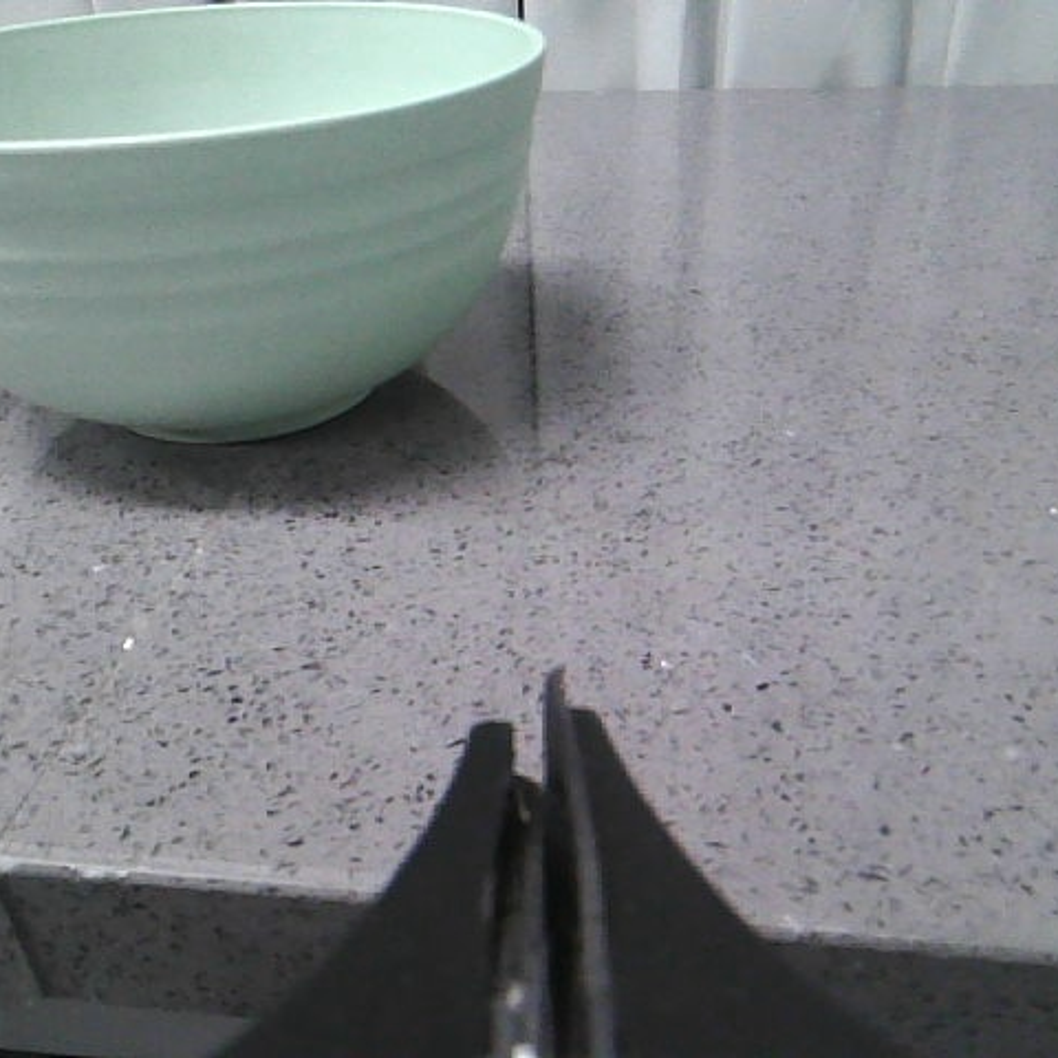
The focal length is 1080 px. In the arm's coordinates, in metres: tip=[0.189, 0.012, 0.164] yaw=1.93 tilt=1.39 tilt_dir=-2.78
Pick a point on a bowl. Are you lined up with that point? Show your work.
Bowl: at (184, 208)
Going straight down, the gripper lands: below the image
Error right in the image: about -0.071 m
Error up in the image: about 0.143 m
Image right, in the arm's axes = (cos(yaw), sin(yaw)) = (cos(1.93), sin(1.93)) = (-0.352, 0.936)
Image up, in the arm's axes = (-sin(yaw), cos(yaw)) = (-0.936, -0.352)
Move = error right * image right + error up * image up = -0.071 * (-0.352, 0.936) + 0.143 * (-0.936, -0.352) = (-0.109, -0.117) m
Goal = tip + move = (0.189, 0.012) + (-0.109, -0.117) = (0.080, -0.105) m
Length of the move = sqrt((-0.109)^2 + (-0.117)^2) = 0.160 m
Lined up (within 0.02 m)? 0.160 >= 0.02, so no
